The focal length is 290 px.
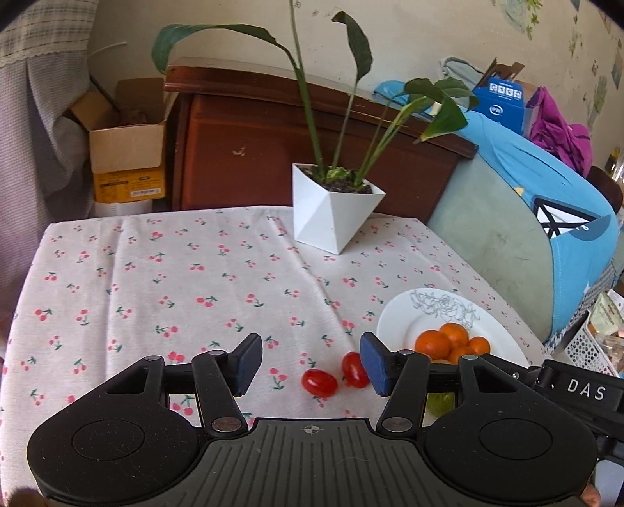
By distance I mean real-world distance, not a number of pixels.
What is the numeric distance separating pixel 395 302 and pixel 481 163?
344 mm

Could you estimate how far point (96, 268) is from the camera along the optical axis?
217 millimetres

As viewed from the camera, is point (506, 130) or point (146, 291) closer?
point (146, 291)

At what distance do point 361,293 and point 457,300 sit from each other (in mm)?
122

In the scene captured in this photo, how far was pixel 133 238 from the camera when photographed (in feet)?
0.87

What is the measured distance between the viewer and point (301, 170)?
0.33 metres

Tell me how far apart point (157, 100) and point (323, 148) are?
1.563ft

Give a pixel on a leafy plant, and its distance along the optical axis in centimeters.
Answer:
(359, 50), 27.3 centimeters

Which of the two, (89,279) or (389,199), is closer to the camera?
(89,279)

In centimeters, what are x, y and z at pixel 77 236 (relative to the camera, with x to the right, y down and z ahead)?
(-25.4, -3.6, 23.7)

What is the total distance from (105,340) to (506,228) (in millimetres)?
538

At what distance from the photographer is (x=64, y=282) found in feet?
0.63

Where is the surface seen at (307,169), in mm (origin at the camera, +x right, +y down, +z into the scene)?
(-7, -119, 333)

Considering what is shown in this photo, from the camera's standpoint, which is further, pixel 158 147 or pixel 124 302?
pixel 158 147

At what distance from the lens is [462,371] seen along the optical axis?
8.3 cm

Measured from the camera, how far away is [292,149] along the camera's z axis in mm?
337

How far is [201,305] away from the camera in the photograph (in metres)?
0.23

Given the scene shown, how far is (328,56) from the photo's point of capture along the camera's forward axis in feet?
1.96
